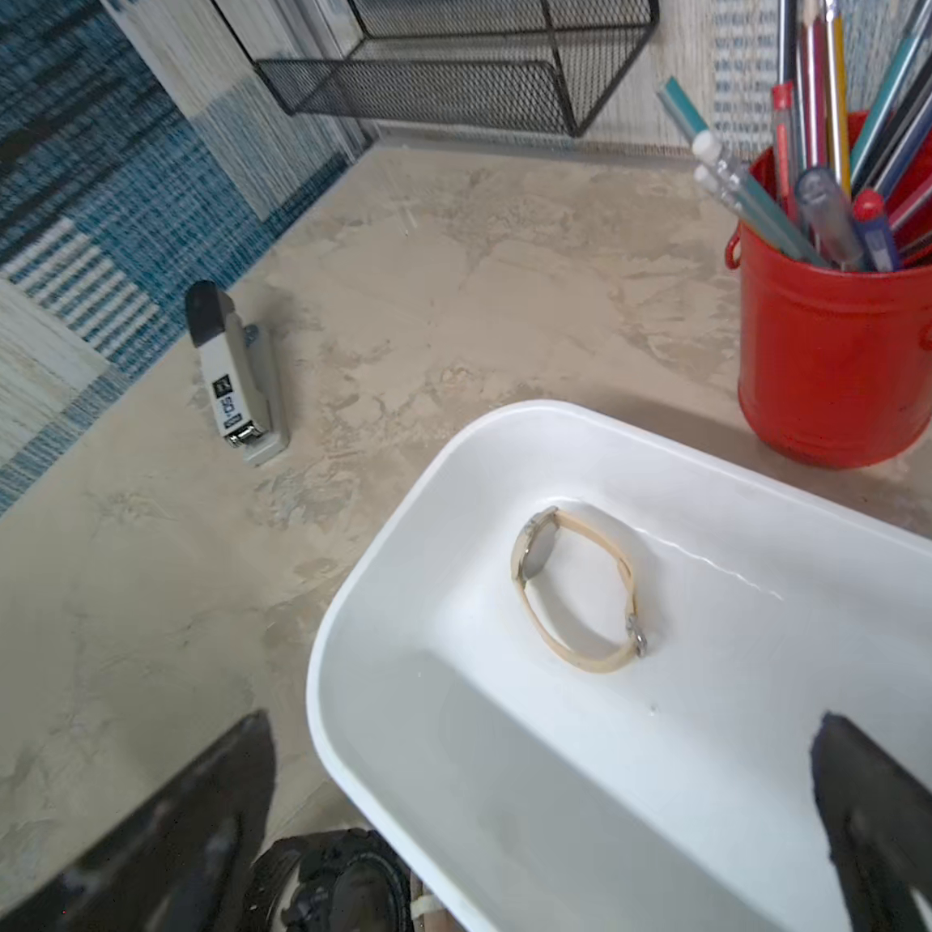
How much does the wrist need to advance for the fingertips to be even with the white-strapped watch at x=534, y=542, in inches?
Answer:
6.7 in
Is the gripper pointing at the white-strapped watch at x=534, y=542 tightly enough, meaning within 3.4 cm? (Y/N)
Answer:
N
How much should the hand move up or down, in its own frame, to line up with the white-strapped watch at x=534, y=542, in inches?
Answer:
3.2 in down
